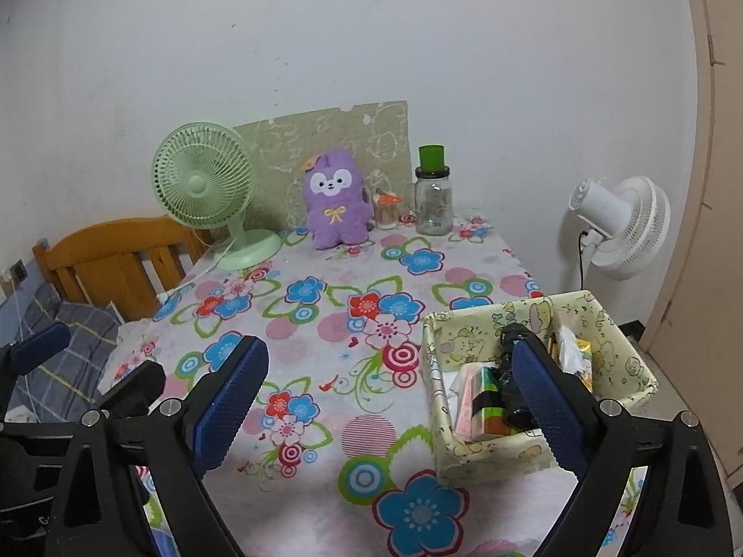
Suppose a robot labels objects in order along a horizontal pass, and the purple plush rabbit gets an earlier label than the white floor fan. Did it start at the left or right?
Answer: left
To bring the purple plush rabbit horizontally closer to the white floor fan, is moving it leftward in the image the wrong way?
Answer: yes
